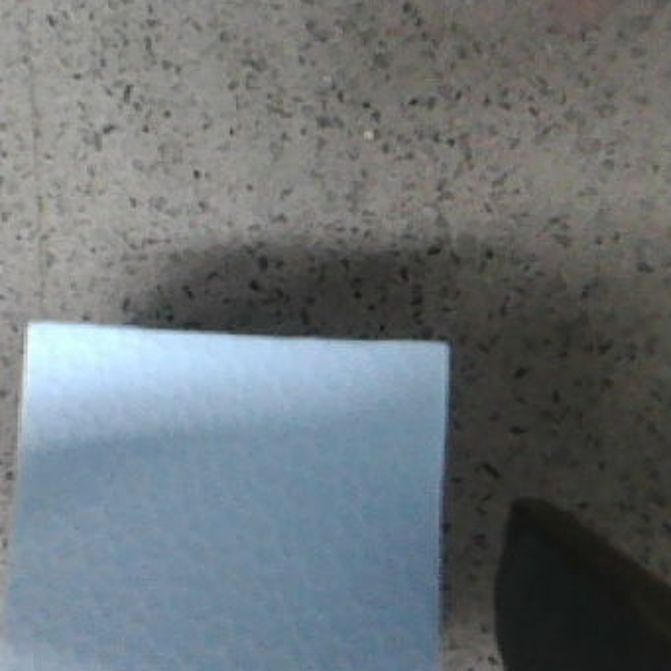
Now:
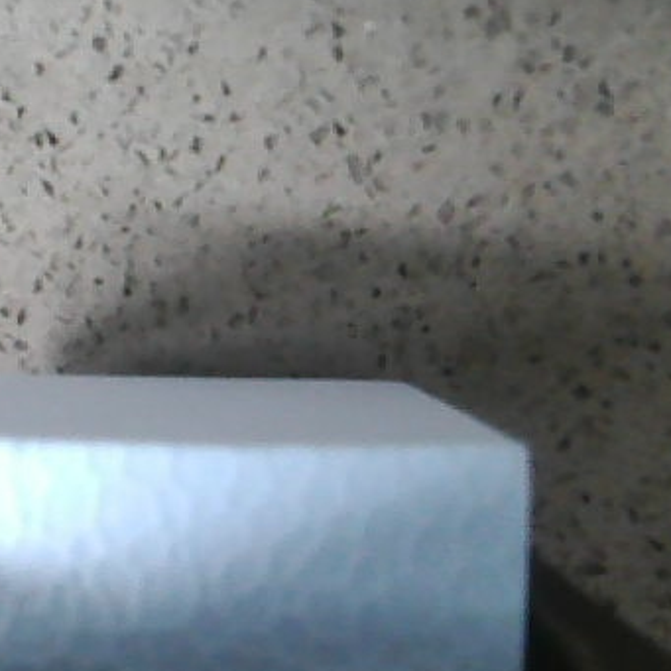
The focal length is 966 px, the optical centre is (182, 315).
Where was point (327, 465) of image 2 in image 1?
moved
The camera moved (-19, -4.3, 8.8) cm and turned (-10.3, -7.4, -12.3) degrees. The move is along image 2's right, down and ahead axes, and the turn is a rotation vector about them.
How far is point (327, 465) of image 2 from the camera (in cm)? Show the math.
Same point in image 1: it moved, so can't triangulate
Estimated depth ≈ 7.8 cm
